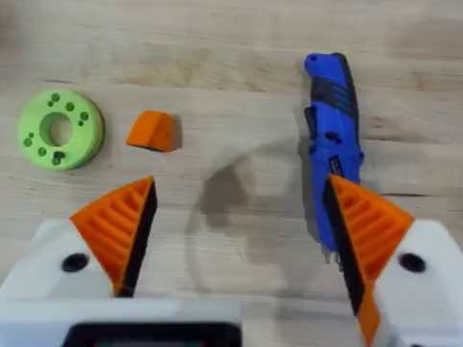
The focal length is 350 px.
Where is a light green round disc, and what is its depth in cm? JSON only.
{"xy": [55, 104], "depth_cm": 38.5}
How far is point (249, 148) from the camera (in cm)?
39.5
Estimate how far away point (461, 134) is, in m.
0.387
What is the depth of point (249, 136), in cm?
39.6
